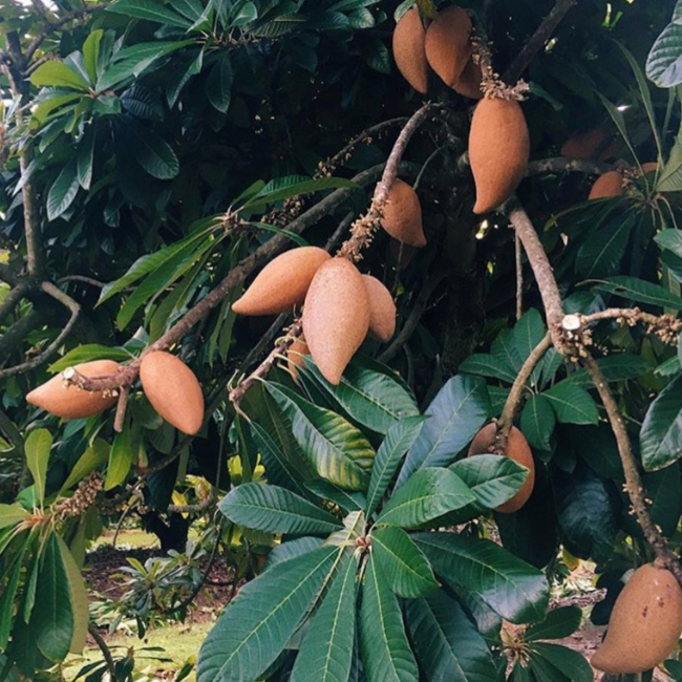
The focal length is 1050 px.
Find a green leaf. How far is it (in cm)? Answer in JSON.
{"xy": [488, 574], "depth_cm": 124.8}
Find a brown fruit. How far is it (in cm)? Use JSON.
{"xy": [336, 317], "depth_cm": 127.7}
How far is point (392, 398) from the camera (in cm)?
135.8
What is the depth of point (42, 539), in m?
1.632
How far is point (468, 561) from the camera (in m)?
1.271
